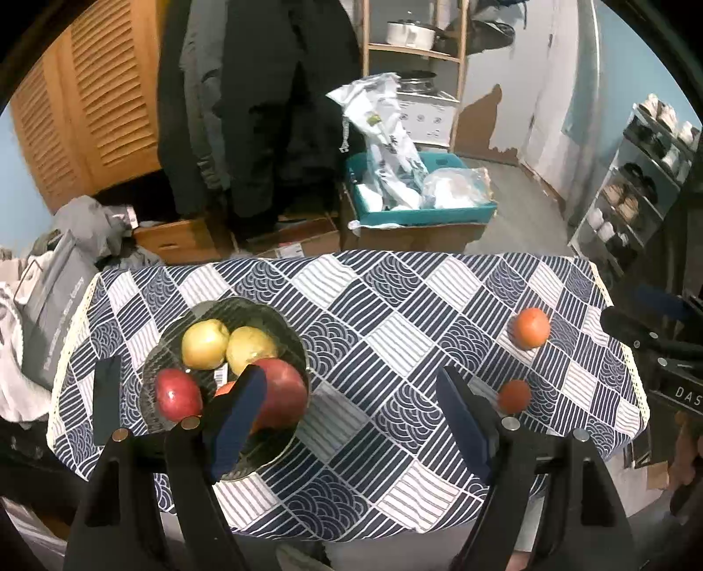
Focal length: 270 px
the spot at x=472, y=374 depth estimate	338 mm.
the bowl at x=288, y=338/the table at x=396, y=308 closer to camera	The bowl.
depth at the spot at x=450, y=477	245 mm.
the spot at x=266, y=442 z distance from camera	243 mm.
